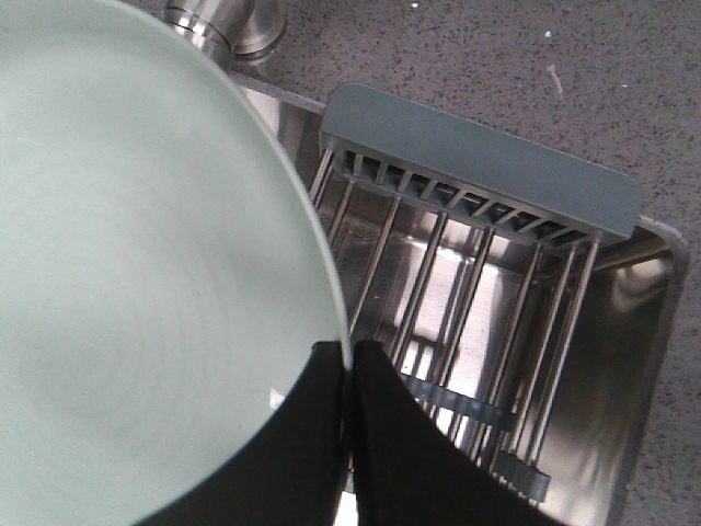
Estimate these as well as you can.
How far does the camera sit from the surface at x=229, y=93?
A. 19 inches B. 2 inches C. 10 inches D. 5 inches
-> D. 5 inches
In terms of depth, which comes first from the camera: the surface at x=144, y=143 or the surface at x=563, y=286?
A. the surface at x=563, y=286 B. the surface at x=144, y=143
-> B. the surface at x=144, y=143
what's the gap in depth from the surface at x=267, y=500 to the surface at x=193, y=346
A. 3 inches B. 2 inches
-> A. 3 inches
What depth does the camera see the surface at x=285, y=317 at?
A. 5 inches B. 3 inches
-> A. 5 inches
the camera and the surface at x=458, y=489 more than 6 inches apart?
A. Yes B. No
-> B. No
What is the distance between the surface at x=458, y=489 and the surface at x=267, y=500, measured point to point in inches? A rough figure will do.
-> 1 inch.
